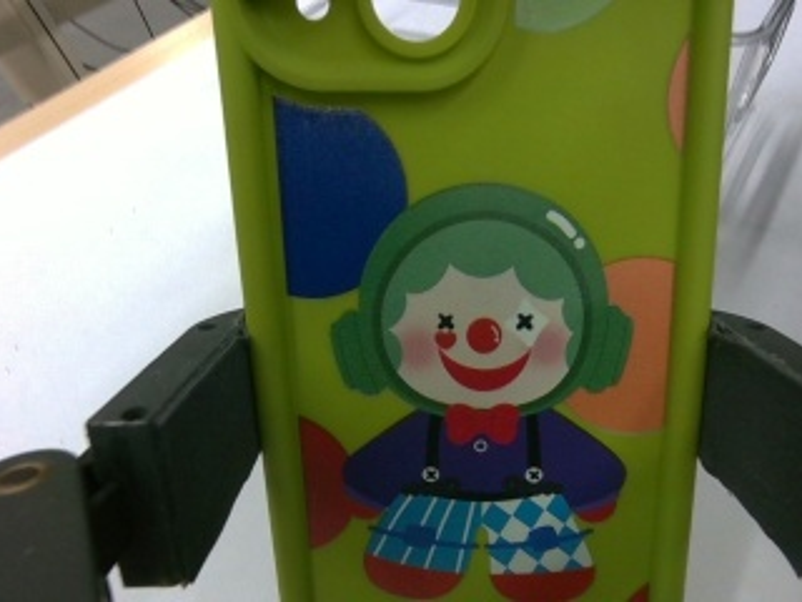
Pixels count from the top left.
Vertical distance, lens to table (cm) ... 16.6
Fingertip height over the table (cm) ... 7.5
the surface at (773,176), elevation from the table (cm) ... 0.0
